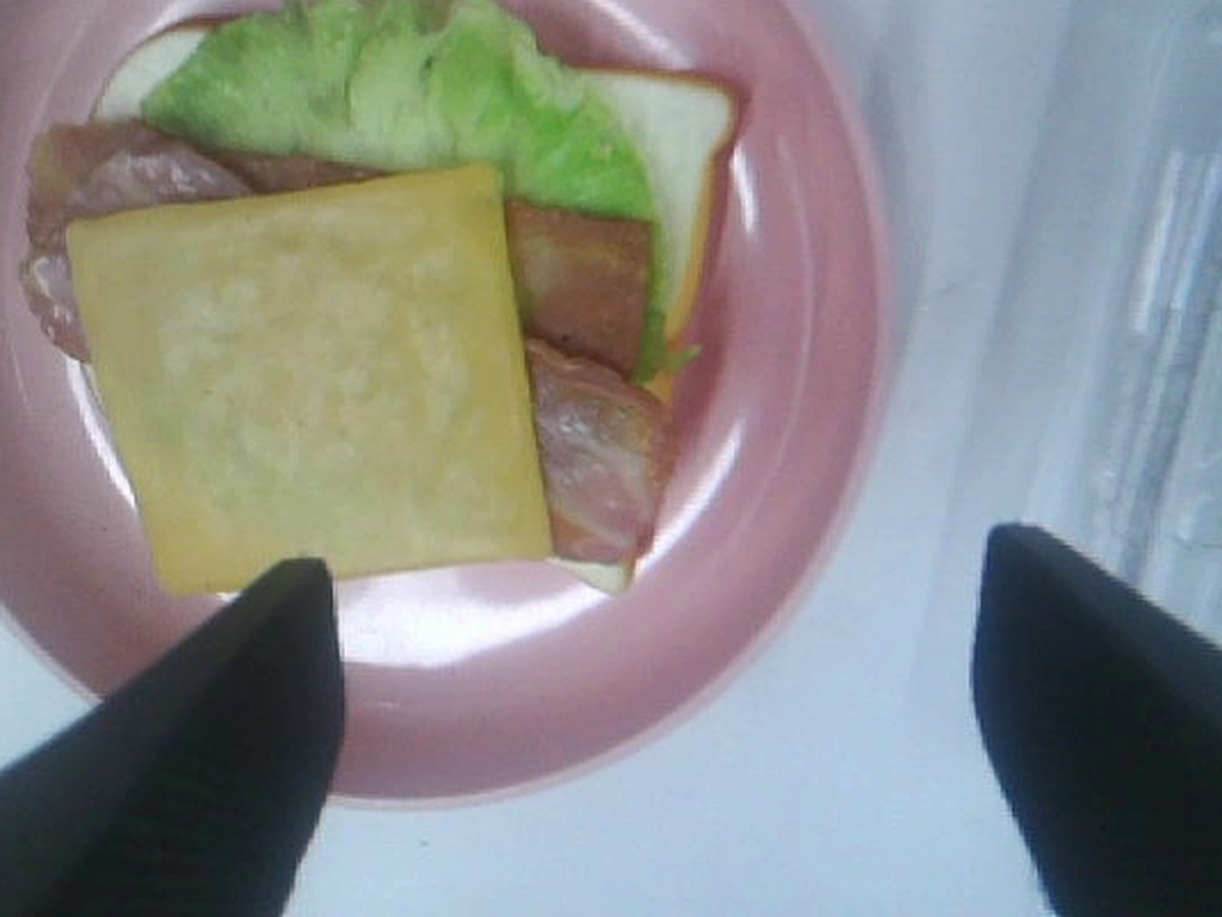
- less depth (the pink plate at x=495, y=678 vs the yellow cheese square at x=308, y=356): the yellow cheese square
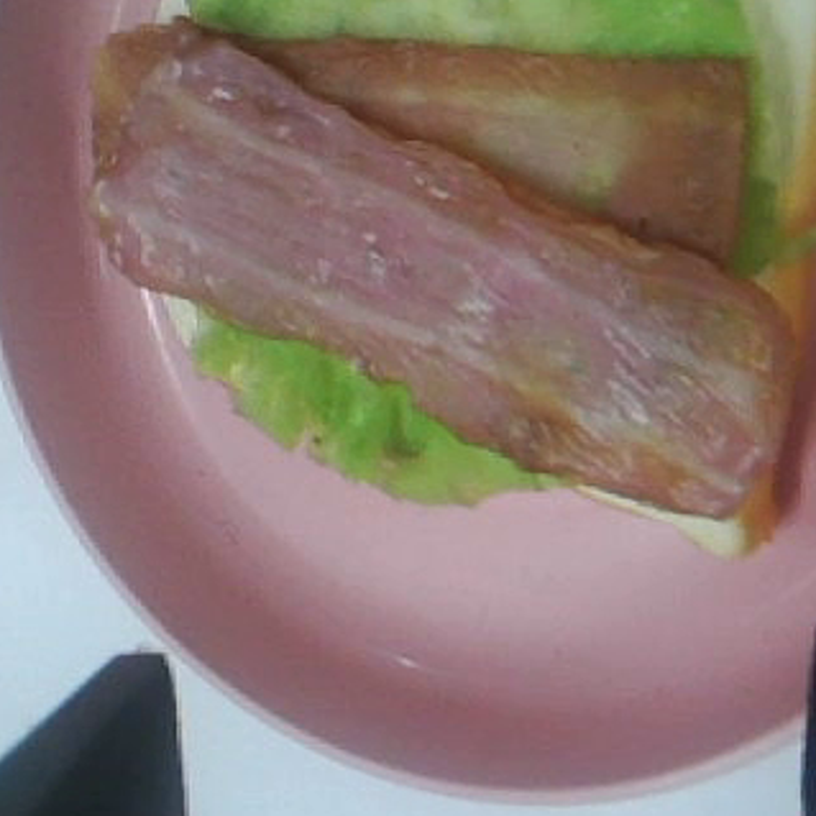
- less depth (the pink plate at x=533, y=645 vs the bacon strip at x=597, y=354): the bacon strip
